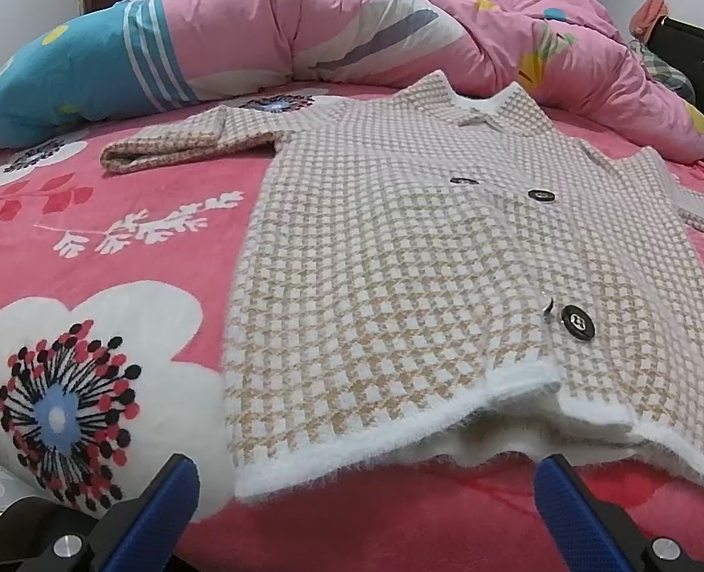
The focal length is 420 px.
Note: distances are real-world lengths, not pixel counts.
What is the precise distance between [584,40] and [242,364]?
86.0 cm

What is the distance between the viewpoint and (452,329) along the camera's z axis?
0.718ft

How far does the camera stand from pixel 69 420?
0.648 ft

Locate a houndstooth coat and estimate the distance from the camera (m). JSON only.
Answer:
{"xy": [448, 269], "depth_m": 0.253}

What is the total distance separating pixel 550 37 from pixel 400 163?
0.55 metres

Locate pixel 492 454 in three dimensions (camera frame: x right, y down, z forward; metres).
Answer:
(0.067, 0.079, 0.178)

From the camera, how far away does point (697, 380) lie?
0.21 meters

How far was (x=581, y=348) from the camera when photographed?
0.22m

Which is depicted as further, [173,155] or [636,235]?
[173,155]

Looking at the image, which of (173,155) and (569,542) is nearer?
(569,542)

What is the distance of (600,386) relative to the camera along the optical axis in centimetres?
19.2

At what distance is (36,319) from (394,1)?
2.338 feet

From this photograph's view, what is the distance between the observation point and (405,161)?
1.291 ft

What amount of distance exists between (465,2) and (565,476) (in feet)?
2.74

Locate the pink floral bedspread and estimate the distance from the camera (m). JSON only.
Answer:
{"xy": [44, 256], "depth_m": 0.303}

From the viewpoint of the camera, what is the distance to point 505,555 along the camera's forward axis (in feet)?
0.55

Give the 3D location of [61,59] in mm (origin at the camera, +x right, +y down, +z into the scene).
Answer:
(-485, -407, 503)

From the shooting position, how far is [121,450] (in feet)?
0.63

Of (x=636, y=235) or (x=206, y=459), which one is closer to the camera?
(x=206, y=459)
